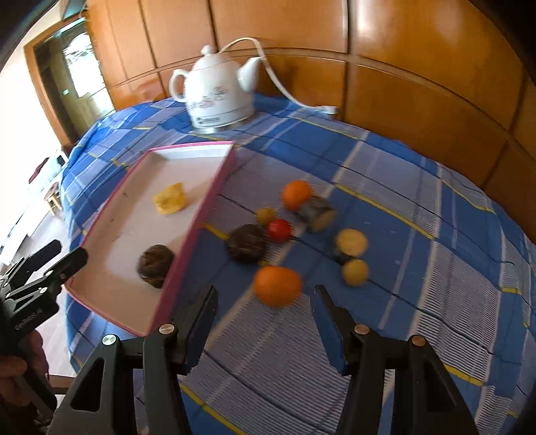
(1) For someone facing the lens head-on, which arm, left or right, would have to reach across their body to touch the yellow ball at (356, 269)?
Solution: Right.
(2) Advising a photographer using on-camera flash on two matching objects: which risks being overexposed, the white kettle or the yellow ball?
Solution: The yellow ball.
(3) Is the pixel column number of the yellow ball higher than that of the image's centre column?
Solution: Yes.
